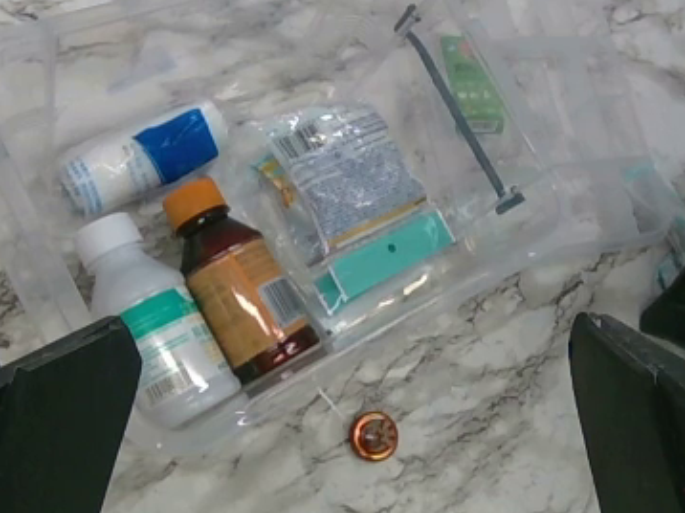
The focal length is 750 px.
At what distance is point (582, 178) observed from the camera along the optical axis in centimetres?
49.7

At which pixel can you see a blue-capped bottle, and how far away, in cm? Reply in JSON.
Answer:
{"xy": [142, 157], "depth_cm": 36.7}

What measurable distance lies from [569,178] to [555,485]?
197 mm

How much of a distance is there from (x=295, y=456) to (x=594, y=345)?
0.28 m

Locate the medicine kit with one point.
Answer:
(534,94)

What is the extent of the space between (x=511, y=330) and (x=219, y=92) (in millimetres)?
221

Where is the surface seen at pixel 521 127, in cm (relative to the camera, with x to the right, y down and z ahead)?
(8.4, -6.0, 34.5)

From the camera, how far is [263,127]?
1.270ft

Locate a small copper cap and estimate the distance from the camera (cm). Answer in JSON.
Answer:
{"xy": [374, 433], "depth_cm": 39.7}

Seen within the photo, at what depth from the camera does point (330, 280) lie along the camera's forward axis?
381 millimetres

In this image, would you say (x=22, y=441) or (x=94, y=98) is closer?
(x=22, y=441)

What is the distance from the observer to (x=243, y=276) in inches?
13.92

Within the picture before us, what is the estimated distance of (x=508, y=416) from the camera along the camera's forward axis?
0.43 meters

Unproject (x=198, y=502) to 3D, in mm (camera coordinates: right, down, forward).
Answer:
(-69, 117, 365)

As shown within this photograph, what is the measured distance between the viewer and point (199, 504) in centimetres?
36.5

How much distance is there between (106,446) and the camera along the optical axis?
0.14m

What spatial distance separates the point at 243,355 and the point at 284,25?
0.692 ft

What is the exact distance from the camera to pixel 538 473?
429 mm

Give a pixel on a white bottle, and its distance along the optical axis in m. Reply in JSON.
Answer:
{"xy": [150, 324], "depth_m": 0.333}

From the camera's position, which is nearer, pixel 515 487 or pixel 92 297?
pixel 92 297

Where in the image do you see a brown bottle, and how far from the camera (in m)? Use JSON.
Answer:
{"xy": [238, 286], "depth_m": 0.353}

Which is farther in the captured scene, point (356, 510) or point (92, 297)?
point (356, 510)
